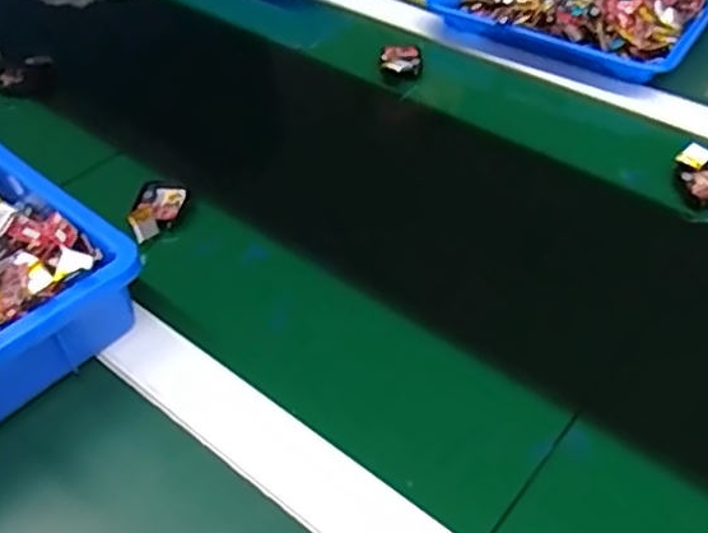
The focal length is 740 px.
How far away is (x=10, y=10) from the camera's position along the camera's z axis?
1.24 metres

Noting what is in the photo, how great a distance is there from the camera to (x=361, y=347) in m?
0.46

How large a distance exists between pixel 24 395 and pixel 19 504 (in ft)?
0.20

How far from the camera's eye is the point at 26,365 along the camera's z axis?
1.328 feet

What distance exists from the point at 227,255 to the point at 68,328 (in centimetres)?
13.5

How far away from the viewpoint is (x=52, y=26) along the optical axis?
3.946 ft

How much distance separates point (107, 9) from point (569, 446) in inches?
41.10

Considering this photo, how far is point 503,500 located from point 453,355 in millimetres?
98

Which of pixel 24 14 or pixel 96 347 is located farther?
pixel 24 14

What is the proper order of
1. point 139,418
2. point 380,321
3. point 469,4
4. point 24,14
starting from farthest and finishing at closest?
point 24,14, point 469,4, point 380,321, point 139,418

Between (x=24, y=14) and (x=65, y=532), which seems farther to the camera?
(x=24, y=14)

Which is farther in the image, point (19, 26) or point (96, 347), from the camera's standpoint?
point (19, 26)

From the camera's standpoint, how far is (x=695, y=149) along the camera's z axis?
1.800ft

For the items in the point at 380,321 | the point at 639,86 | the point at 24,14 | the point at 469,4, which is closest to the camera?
the point at 380,321

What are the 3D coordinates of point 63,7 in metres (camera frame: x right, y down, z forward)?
(-0.445, -0.398, 1.147)

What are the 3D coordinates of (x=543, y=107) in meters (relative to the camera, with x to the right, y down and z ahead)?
(0.176, -0.147, 0.678)

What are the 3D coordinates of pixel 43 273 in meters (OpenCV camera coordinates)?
(-0.174, 0.004, 0.429)

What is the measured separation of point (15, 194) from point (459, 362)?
12.16 inches

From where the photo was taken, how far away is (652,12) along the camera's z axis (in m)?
0.65

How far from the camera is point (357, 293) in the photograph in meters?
0.48

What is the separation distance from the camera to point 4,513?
39.1 cm

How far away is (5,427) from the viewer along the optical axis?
1.388ft

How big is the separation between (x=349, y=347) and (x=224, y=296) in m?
0.09
